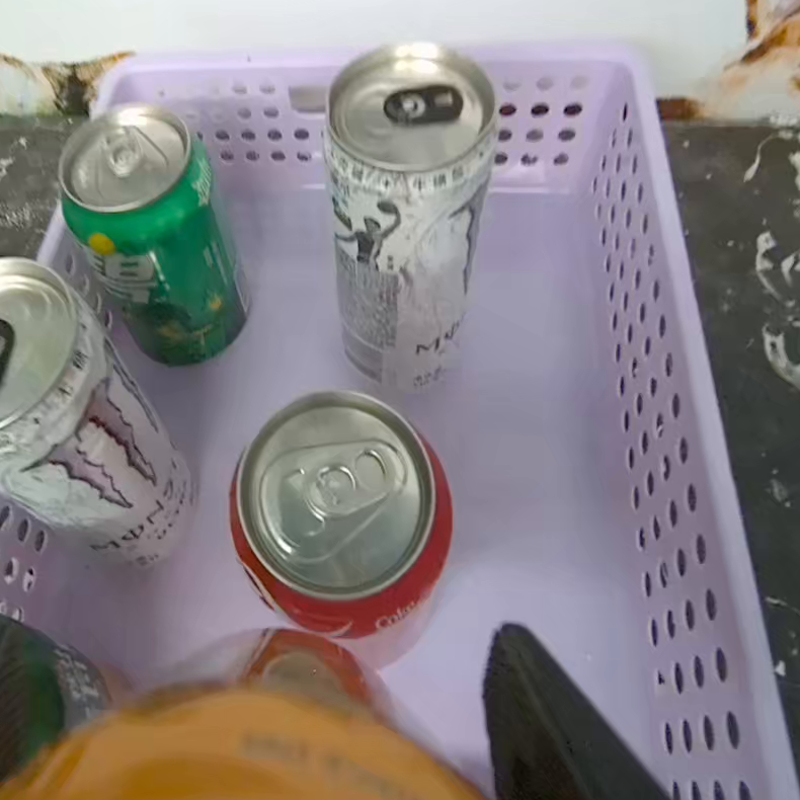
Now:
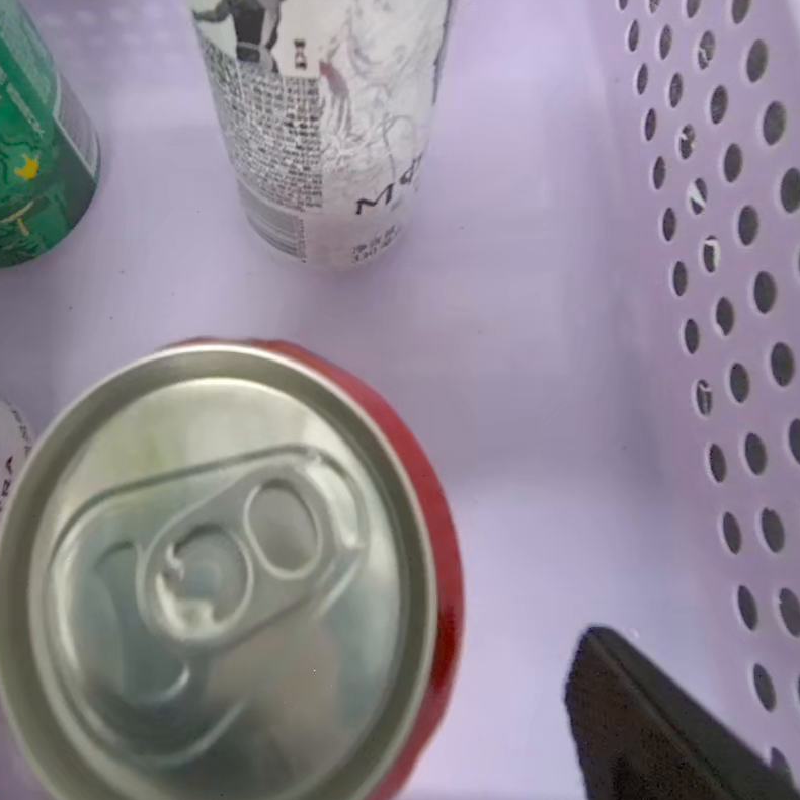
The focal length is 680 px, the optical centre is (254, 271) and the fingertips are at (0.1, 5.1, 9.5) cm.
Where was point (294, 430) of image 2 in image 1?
[378, 432]
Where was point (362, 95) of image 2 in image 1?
[421, 285]
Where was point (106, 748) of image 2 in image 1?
[284, 552]
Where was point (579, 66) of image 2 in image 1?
[577, 277]
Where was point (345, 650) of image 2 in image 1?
[394, 524]
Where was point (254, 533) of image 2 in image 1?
[357, 472]
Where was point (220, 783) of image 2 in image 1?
[334, 572]
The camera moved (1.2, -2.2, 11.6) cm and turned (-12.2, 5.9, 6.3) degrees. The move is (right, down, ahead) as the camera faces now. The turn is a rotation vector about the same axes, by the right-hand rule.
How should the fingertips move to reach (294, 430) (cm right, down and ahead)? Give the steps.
Same point in image 1: (378, 432)
Lens distortion: small, but non-square pixels can throw off triangulation
Depth ~ 8.8 cm
Right of the camera ~ 0.5 cm
Down from the camera ~ 1.9 cm
From the fingertips = (right, down, depth) - fingertips = (0.5, 1.9, 8.8) - (0.1, 5.1, 9.5) = (0.4, -3.2, -0.7) cm
If I closed now, would that point be between the fingertips? no
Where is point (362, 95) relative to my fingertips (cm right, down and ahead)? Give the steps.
Same point in image 1: (421, 285)
Lens distortion: small, but non-square pixels can throw off triangulation
Depth ~ 13.3 cm
Right of the camera ~ 2.1 cm
Down from the camera ~ -3.2 cm
From the fingertips = (right, down, depth) - fingertips = (2.1, -3.2, 13.3) - (0.1, 5.1, 9.5) = (2.0, -8.3, 3.8) cm
If I closed now, would that point be between the fingertips? no
